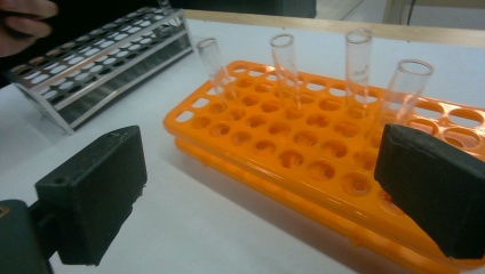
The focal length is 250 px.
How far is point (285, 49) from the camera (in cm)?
15.9
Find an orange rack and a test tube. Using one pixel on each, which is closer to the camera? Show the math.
Orange rack: at (293, 156), depth ~ 18.0 cm
Test tube: at (359, 37), depth ~ 14.8 cm
Depths: 14.8 < 18.0
Closer: test tube
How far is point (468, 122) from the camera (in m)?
0.18
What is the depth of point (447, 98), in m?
0.26
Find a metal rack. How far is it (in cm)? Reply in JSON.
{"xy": [73, 79], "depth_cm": 32.2}
